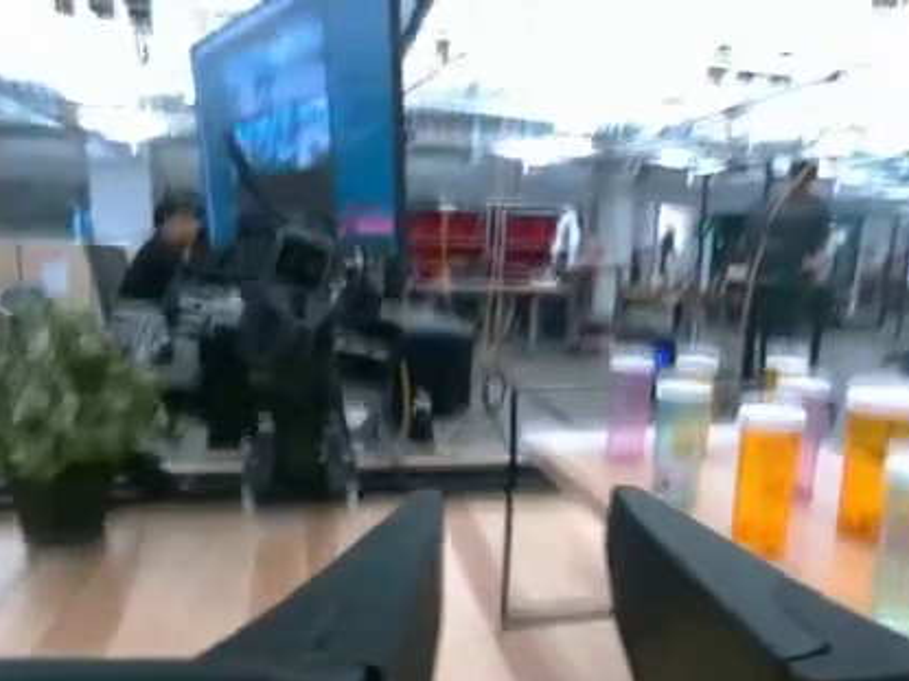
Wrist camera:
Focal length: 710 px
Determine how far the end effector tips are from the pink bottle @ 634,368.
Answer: Distance is 13.3 in.
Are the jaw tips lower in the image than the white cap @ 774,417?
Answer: Yes.
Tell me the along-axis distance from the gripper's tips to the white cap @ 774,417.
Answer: Approx. 7.0 in.
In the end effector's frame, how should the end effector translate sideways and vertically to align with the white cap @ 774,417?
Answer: To center the white cap @ 774,417 on the tool axis, the gripper moves 4.7 in to the right and 2.2 in down.
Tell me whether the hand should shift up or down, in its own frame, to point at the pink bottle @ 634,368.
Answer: In the end effector's frame, the vertical direction toward the pink bottle @ 634,368 is down.
